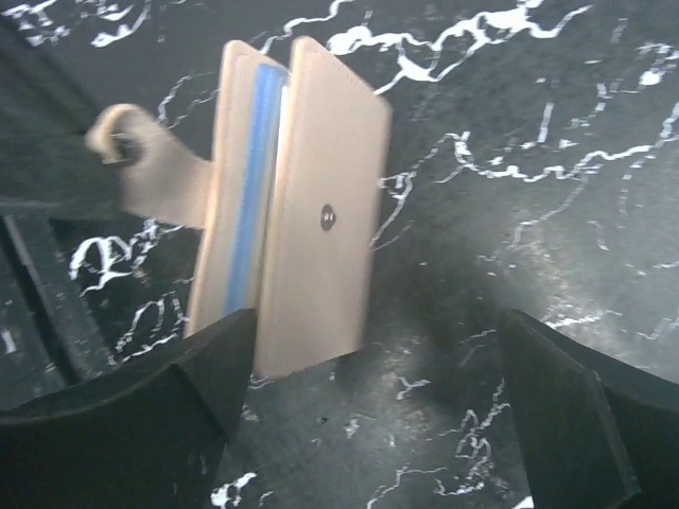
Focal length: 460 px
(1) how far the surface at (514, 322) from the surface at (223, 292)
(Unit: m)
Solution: About 0.081 meters.
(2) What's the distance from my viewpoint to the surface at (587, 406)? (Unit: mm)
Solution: About 77 millimeters.
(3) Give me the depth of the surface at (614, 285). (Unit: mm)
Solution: About 178 millimeters.
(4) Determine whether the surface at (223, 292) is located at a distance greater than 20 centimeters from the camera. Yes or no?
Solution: No.
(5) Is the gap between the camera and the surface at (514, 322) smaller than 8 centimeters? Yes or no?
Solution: No.
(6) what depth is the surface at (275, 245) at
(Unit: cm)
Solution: About 14.0 centimeters.
